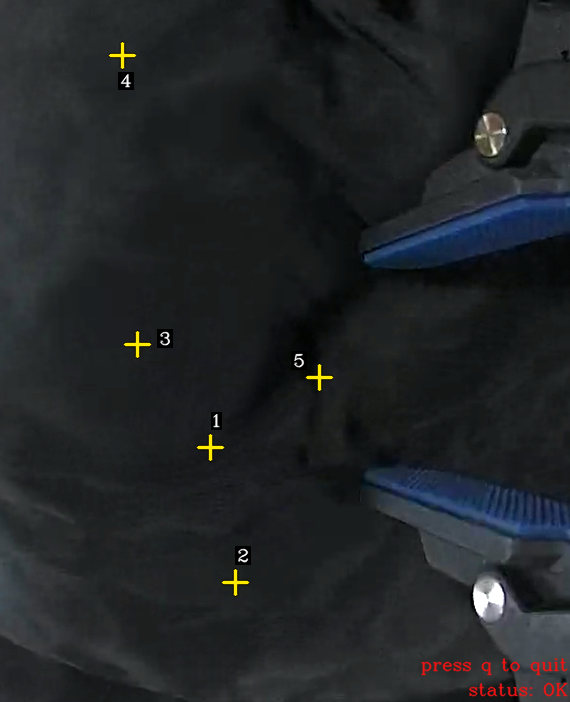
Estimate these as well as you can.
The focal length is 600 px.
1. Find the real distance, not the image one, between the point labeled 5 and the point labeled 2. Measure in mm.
54
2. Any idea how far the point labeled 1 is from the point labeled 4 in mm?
114
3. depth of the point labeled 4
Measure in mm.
154
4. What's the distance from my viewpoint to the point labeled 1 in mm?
139
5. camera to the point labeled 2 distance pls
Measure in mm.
138
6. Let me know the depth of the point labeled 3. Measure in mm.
141
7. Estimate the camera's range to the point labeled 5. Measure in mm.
141
